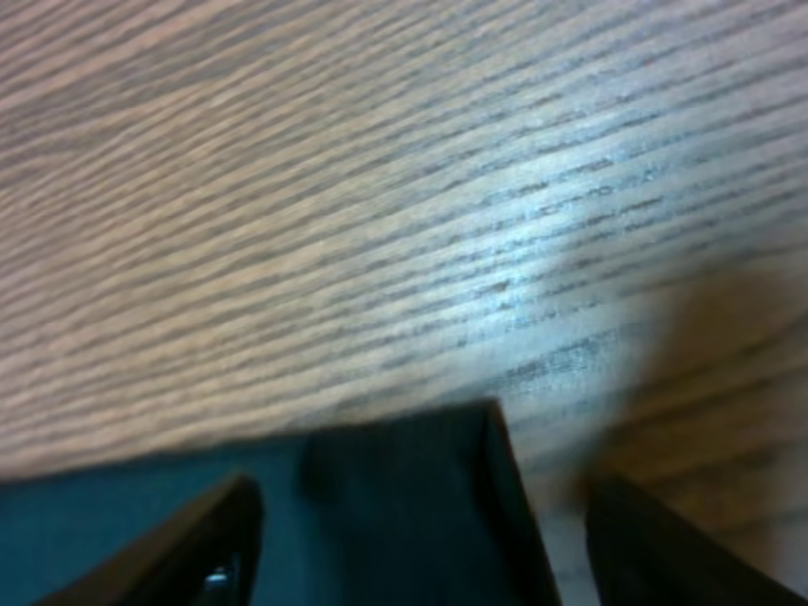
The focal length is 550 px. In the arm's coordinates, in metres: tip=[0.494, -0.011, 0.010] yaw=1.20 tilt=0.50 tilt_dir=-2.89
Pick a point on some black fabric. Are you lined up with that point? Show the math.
Black fabric: pixel (399, 527)
Going straight down, the gripper lands at: (441, 477)
Error right in the picture ≈ -0.007 m
Error up in the picture ≈ -0.011 m
Picture right, in the arm's axes = (cos(yaw), sin(yaw)) = (cos(1.20), sin(1.20)) = (0.362, 0.932)
Picture up, in the arm's axes = (-sin(yaw), cos(yaw)) = (-0.932, 0.362)
Move = error right * picture right + error up * picture up = -0.007 * (0.362, 0.932) + (-0.011) * (-0.932, 0.362) = (0.008, -0.011) m
New position = tip + move = (0.494, -0.011) + (0.008, -0.011) = (0.502, -0.022) m
Length of the move = sqrt(0.008^2 + (-0.011)^2) = 0.014 m
Lined up (within 0.02 m)? 0.014 < 0.02, so yes
